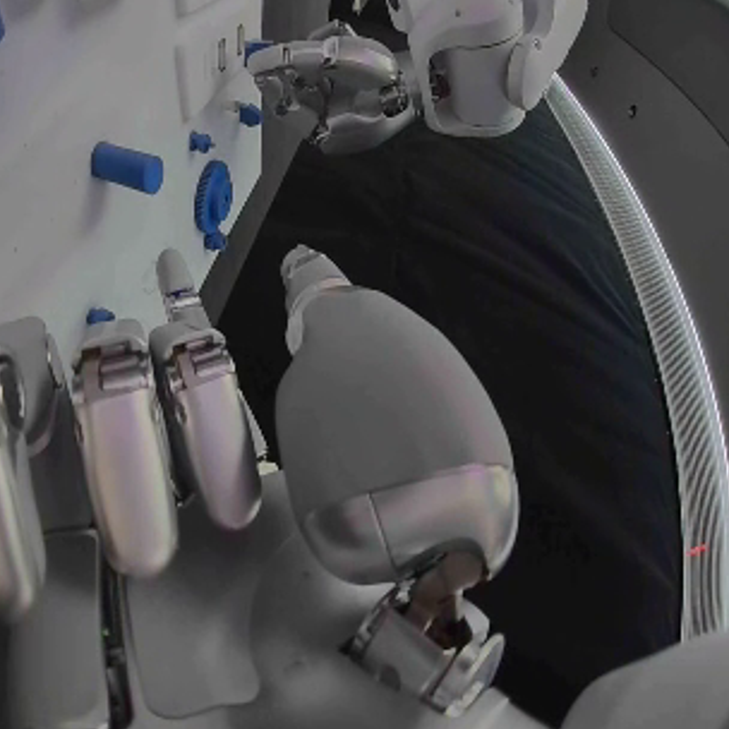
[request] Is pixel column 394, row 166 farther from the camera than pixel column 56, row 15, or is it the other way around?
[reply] Probably pixel column 394, row 166.
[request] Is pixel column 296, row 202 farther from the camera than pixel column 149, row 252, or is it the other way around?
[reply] Probably pixel column 296, row 202.
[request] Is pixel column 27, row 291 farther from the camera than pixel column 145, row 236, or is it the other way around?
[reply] Probably pixel column 145, row 236.
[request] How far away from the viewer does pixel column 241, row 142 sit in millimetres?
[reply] Maybe 307 millimetres.
